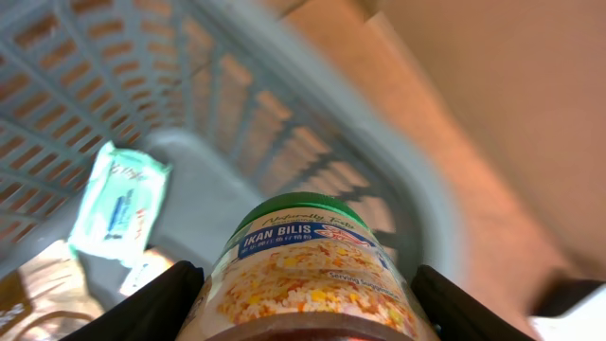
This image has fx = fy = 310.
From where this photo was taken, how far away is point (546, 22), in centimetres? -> 37.6 centimetres
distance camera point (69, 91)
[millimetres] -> 226 millimetres
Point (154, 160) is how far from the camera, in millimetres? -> 372 millimetres
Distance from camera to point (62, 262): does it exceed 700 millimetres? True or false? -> False
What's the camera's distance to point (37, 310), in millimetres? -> 286 millimetres
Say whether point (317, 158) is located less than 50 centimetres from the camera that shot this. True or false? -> True
